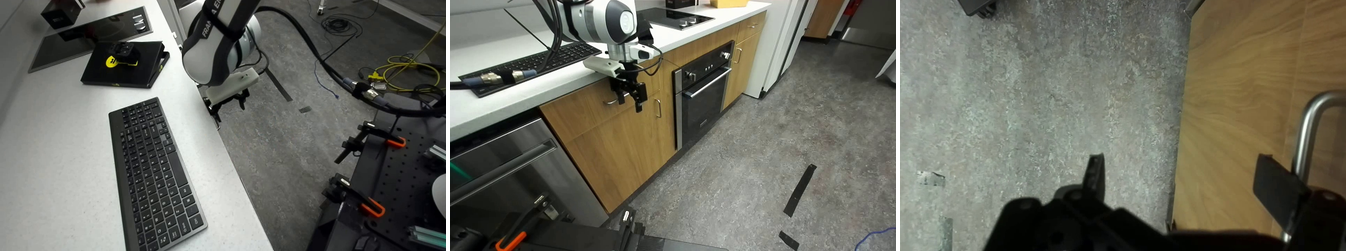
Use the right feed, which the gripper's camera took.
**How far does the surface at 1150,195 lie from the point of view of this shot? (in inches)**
36.8 in

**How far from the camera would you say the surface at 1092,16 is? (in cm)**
87.7 cm

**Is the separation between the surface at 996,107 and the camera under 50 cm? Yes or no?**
No

